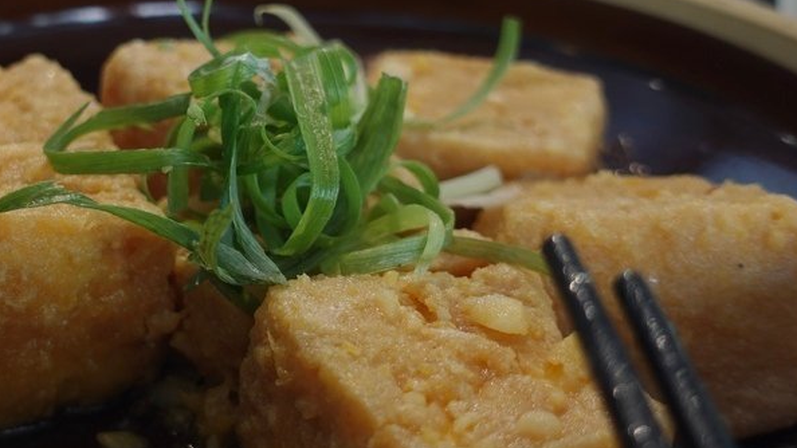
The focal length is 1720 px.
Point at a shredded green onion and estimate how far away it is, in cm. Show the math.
Pixel: (282, 158)
Endpoints: (63, 125), (537, 254)
Span in pixels = √((537 − 63)² + (254 − 125)²) = 491 px
True span ≈ 6.5 cm
Distance = focal length × true span / span in pixels = 1720 × 6.5 / 491 = 22.8 cm
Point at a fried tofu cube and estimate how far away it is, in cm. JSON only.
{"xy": [430, 416], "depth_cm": 19.3}
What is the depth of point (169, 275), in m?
0.228
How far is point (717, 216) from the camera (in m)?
0.227
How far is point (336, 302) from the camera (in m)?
0.209
